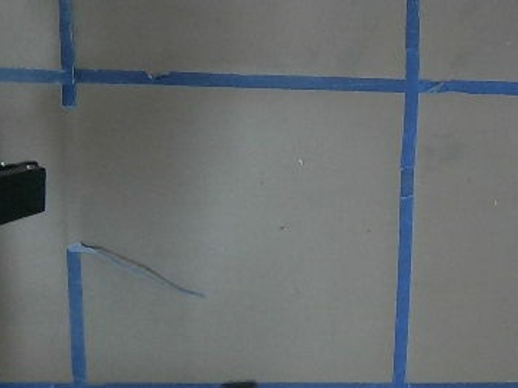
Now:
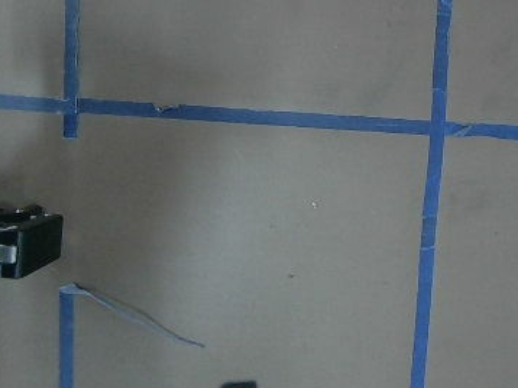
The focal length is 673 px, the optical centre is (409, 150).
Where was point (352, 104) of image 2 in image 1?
[332, 66]
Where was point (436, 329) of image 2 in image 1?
[417, 271]
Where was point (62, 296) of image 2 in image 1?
[70, 254]
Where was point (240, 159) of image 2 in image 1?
[230, 121]
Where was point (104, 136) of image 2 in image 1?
[101, 104]
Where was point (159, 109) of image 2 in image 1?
[152, 76]
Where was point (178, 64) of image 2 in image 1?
[167, 33]
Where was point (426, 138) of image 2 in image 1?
[401, 95]
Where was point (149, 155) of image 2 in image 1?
[144, 120]
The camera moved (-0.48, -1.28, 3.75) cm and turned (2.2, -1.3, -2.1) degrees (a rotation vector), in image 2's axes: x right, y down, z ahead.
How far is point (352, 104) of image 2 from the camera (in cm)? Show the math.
In image 1: (332, 66)
Lens distortion: small
Without the rotation = (332, 66) rotated by (-2.2, 1.3, 2.1) degrees = (350, 90)
Shift in y = 90 - 104 = -14 px
Pixels from centre = 90 - 150 = -60 px
Depth = (focal length × move down - pixels from centre × move ahead) / shift = (673 × (-1.28) - (-60) × 3.75) / (-14) = (-861.44 - (-225)) / (-14) = -636.44 / (-14) = 45.5 cm
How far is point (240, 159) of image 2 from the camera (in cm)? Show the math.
In image 1: (230, 121)
Lens distortion: small
Without the rotation = (230, 121) rotated by (-2.2, 1.3, 2.1) degrees = (247, 141)
Shift in y = 141 - 159 = -18 px
Pixels from centre = 141 - 150 = -9 px
Depth = (focal length × move down - pixels from centre × move ahead) / shift = (673 × (-1.28) - (-9) × 3.75) / (-18) = (-861.44 - (-33.75)) / (-18) = -827.69 / (-18) = 46.0 cm
